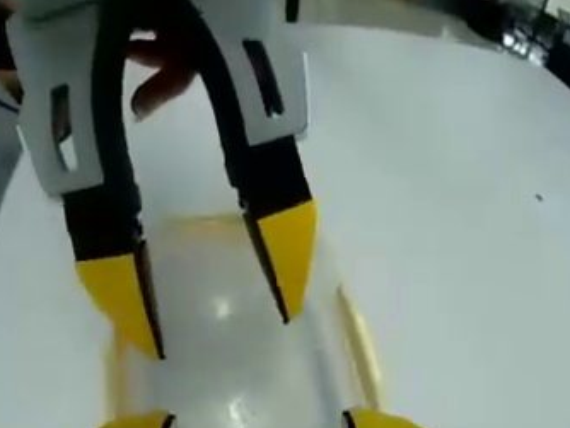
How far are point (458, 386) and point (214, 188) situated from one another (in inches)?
9.87

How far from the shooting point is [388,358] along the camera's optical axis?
22.2cm

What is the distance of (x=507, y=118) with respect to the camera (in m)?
0.50

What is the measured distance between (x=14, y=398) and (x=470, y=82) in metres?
0.75

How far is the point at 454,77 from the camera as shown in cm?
56.6

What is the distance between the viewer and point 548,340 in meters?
0.24

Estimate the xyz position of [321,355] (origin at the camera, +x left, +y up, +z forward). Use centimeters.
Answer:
(-2.5, -9.1, 21.9)

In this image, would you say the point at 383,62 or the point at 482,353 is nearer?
the point at 482,353

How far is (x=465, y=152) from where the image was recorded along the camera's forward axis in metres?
0.40

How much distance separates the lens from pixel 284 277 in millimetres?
125

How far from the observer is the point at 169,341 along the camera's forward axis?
21.3 cm

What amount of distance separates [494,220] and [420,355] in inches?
7.13

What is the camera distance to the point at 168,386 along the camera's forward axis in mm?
193

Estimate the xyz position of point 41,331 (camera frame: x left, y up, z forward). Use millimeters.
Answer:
(169, -80, 201)

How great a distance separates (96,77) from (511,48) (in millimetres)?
4838

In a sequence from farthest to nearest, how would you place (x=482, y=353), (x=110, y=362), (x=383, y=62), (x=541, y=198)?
1. (x=383, y=62)
2. (x=541, y=198)
3. (x=482, y=353)
4. (x=110, y=362)

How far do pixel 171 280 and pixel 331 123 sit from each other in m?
0.25

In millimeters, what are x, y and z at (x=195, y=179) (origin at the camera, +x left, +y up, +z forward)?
(79, 31, 313)

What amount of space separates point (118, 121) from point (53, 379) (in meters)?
0.18

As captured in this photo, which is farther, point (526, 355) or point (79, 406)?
point (526, 355)

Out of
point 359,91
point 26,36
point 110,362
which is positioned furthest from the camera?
point 359,91

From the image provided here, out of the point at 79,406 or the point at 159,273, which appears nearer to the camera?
the point at 79,406

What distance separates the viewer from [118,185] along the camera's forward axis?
0.10 metres
